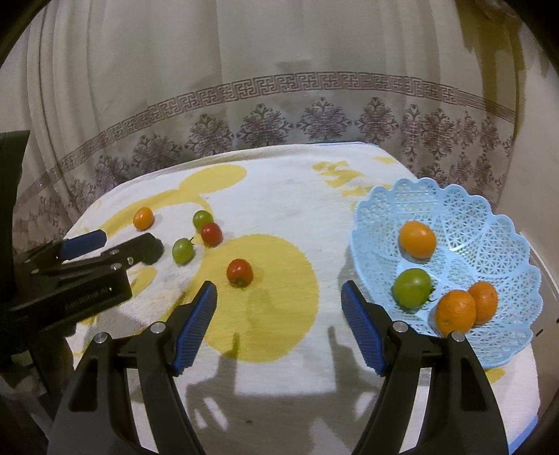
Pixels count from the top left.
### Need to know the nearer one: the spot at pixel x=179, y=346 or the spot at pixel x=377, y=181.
The spot at pixel x=179, y=346.

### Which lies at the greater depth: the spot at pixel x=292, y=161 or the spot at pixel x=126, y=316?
The spot at pixel x=292, y=161.

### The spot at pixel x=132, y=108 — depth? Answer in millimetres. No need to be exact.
Roughly 427 mm.

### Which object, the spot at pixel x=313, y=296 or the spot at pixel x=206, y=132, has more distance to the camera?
The spot at pixel x=206, y=132.

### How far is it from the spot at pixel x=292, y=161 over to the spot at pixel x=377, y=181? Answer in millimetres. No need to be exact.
Roughly 173 mm.

